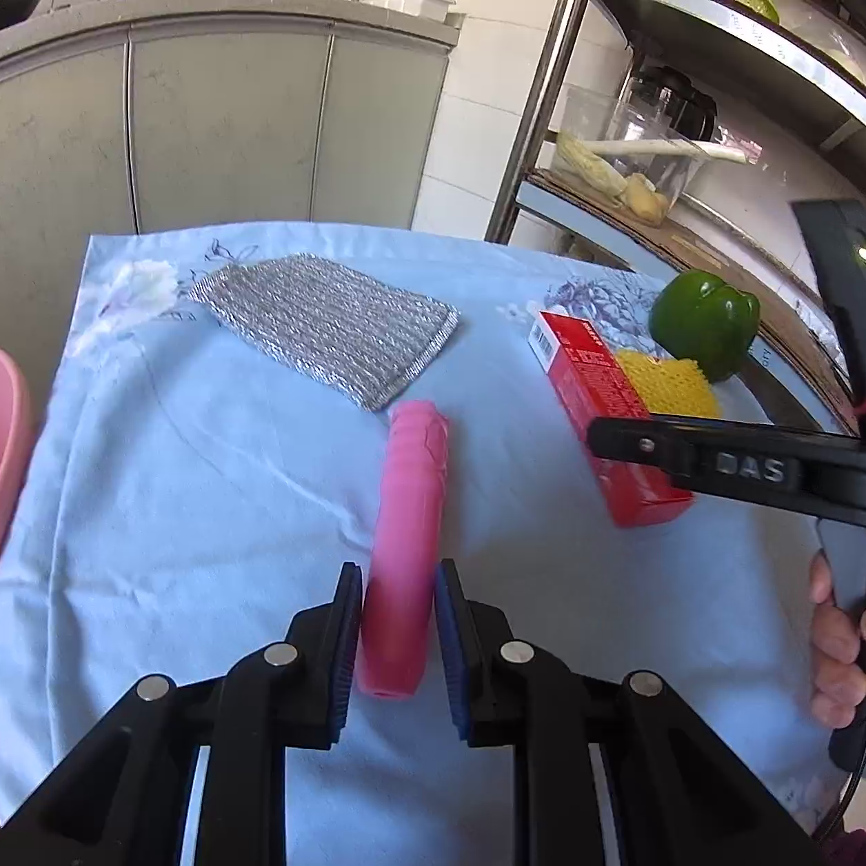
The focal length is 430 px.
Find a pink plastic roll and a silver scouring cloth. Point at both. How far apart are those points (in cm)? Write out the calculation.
Pink plastic roll: pixel (412, 525), depth ≈ 13.5 cm
Silver scouring cloth: pixel (328, 331), depth ≈ 20.8 cm
Offset across the image ≈ 9.6 cm
Depth offset = 20.8 − 13.5 = 7.3 cm
Straight-line distance = √(offset across the image² + depth offset²) = √(9.6² + 7.3²) = 12.1 cm
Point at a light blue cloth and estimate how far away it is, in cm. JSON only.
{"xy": [183, 497], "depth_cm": 14.9}
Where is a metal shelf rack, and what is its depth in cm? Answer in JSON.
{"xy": [534, 127], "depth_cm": 41.4}
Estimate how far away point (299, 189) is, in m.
0.748
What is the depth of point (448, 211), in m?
1.008
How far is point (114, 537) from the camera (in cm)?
13.2
